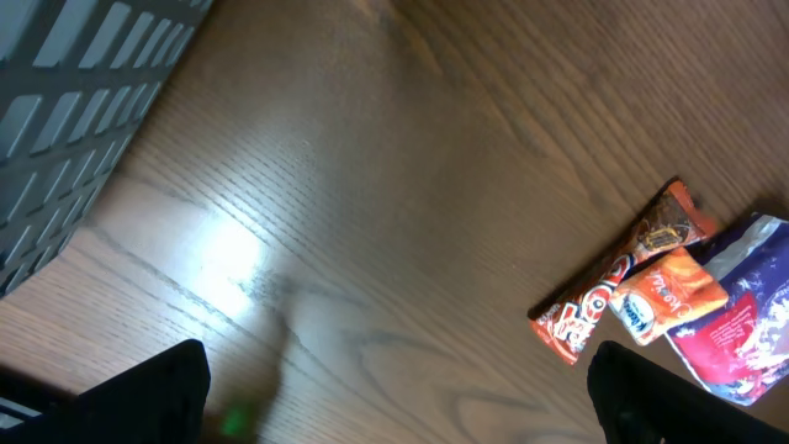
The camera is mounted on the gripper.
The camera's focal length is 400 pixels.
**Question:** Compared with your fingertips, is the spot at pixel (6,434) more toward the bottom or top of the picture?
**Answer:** Bottom

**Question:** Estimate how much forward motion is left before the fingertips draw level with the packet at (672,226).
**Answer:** About 220 millimetres

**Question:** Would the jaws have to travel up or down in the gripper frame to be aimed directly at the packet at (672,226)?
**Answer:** Down

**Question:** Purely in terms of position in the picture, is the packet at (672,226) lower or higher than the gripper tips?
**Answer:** Higher

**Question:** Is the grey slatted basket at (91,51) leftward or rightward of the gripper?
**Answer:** Left

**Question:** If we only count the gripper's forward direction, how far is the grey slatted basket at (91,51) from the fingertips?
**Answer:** About 77 millimetres

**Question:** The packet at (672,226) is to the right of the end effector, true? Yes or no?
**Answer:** Yes

